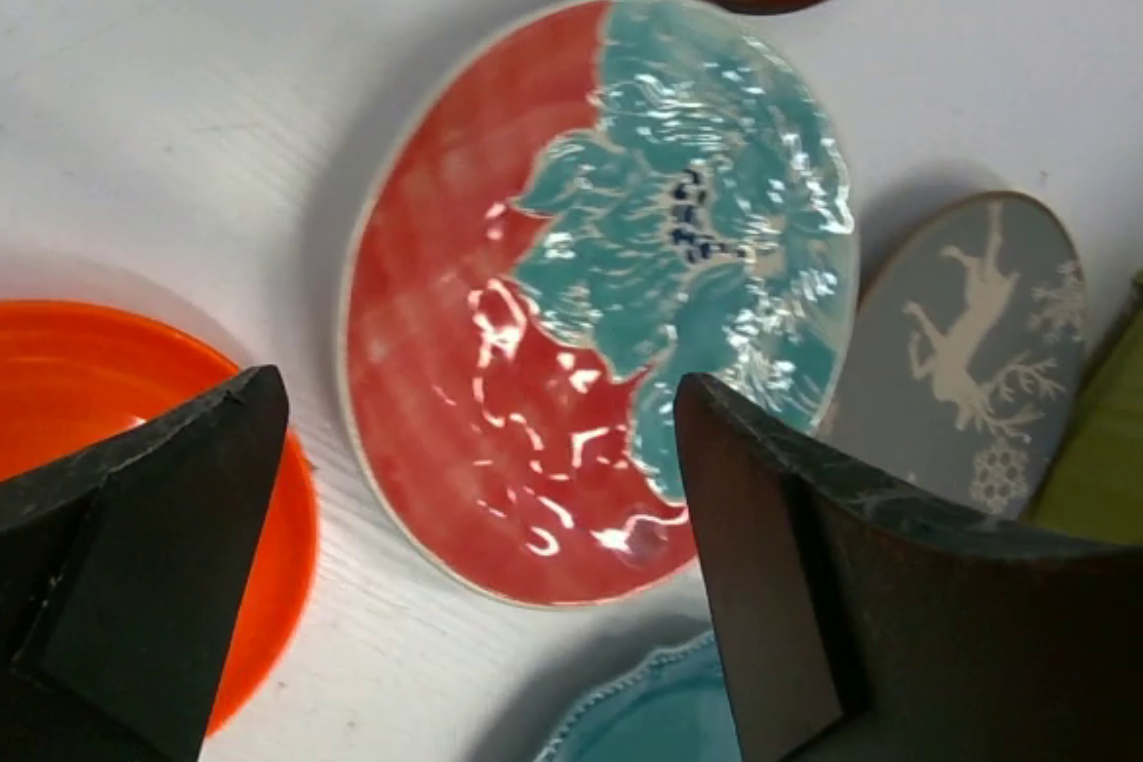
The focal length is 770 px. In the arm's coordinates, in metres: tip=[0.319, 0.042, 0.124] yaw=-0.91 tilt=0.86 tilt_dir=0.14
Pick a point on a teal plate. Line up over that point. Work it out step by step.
Teal plate: pixel (664, 712)
Spot straight below the gripper: (338, 315)
Error right in the image: about 0.148 m
Error up in the image: about -0.200 m
Image right, in the arm's axes = (cos(yaw), sin(yaw)) = (cos(-0.91), sin(-0.91)) = (0.614, -0.790)
Image up, in the arm's axes = (-sin(yaw), cos(yaw)) = (0.790, 0.614)
Move = error right * image right + error up * image up = 0.148 * (0.614, -0.790) + (-0.200) * (0.790, 0.614) = (-0.067, -0.240) m
Goal = tip + move = (0.319, 0.042) + (-0.067, -0.240) = (0.252, -0.198) m
Distance to move = sqrt((-0.067)^2 + (-0.240)^2) = 0.249 m
Lined up before moving (within 0.02 m)? 0.249 >= 0.02, so no
